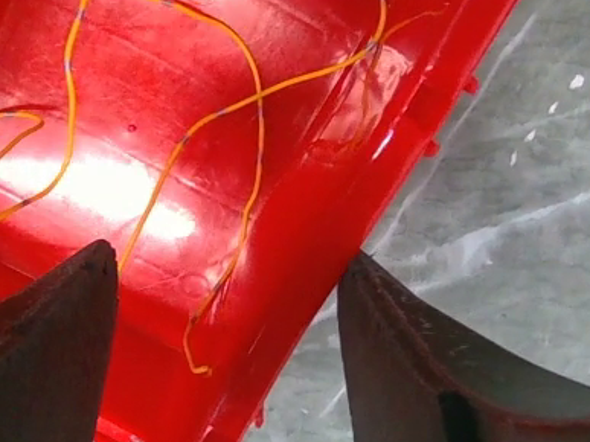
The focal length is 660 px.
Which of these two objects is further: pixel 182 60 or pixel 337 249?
pixel 182 60

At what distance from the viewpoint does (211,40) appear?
0.620 feet

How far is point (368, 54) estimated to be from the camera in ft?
0.62

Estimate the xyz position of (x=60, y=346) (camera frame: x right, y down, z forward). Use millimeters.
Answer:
(-37, 20, 102)

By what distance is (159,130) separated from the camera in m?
0.20

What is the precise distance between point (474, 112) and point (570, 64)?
31 millimetres

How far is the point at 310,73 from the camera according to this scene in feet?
0.63

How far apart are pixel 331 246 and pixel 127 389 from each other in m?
0.09

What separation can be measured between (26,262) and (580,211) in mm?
180

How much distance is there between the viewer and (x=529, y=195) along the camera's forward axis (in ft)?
0.70

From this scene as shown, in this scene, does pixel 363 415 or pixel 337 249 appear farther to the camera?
pixel 337 249

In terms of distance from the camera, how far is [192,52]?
190 mm

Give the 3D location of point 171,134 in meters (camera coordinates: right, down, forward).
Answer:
(-0.038, -0.026, 0.199)

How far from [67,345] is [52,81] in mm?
111

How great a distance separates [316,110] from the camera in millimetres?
197

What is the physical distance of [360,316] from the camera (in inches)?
4.52

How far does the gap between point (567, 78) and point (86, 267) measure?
0.505 feet

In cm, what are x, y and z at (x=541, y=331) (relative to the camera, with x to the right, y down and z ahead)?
(8.4, 3.7, 23.2)

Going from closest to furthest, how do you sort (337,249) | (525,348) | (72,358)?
(72,358) < (337,249) < (525,348)

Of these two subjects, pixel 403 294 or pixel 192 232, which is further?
pixel 192 232

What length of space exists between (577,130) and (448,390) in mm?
158

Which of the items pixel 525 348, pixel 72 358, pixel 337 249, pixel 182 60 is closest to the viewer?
pixel 72 358

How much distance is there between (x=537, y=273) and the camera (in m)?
0.22
